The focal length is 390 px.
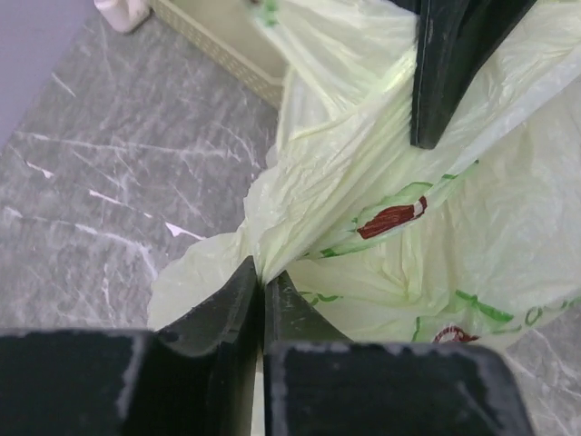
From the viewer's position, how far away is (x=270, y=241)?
122mm

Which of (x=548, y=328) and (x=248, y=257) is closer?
(x=248, y=257)

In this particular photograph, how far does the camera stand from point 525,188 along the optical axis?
0.518ft

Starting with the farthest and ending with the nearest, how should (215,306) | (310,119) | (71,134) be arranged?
(71,134) > (310,119) > (215,306)

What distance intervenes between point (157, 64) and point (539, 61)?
44.9 centimetres

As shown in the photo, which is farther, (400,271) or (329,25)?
(400,271)

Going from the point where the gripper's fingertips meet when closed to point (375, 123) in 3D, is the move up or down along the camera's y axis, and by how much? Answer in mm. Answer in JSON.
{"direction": "up", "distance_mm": 48}

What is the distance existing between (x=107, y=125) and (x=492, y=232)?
1.455 feet

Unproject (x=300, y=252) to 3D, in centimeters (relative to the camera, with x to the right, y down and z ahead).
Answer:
(0.3, 1.1, 12.6)

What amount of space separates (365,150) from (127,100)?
16.82 inches

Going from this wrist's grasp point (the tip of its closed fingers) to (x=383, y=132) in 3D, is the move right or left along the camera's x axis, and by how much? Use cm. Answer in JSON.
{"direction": "right", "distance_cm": 4.0}

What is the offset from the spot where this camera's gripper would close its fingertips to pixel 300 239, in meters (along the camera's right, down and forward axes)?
(0.013, -0.012, -0.025)

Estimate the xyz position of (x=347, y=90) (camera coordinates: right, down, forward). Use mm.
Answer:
(19, -43, 131)

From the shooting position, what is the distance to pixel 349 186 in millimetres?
127

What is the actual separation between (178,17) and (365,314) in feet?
1.239

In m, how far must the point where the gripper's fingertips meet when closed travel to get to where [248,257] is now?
0.014

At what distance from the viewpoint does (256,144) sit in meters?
0.411

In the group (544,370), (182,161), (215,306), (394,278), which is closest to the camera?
(215,306)

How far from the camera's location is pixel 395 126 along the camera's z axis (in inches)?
5.00

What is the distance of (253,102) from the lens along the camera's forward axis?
428 millimetres

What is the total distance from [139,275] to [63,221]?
0.125 m

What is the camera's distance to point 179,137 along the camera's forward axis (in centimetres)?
43.5

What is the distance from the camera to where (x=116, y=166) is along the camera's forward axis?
1.448 ft

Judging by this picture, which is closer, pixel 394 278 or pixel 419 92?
pixel 419 92

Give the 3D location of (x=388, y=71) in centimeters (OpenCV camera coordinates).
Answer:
(3.1, -4.6, 12.4)

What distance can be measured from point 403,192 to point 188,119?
35.6 centimetres

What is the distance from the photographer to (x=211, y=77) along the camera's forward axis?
0.452m
